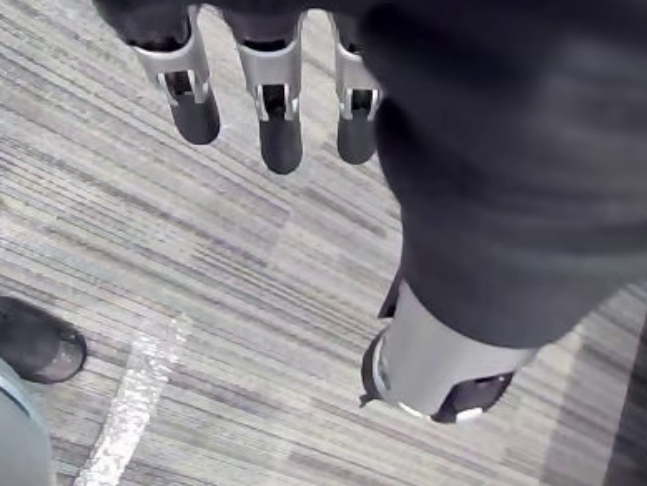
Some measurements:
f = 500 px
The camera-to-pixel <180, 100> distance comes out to 16.3 cm.
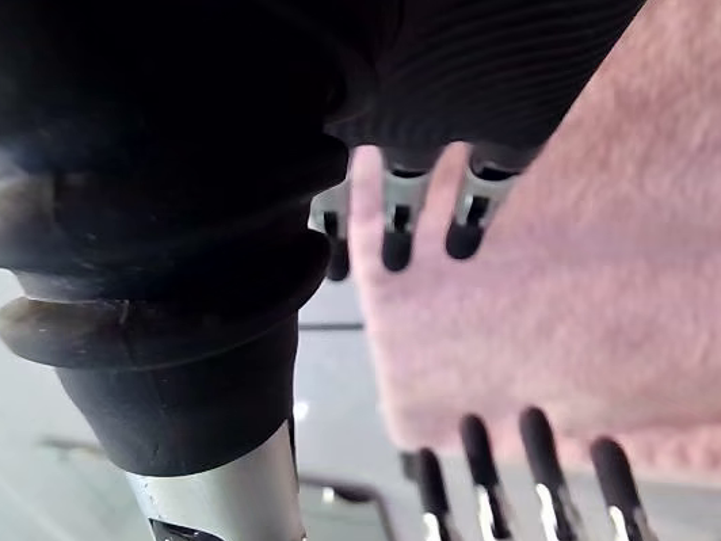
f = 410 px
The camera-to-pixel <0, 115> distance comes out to 3.7 cm.
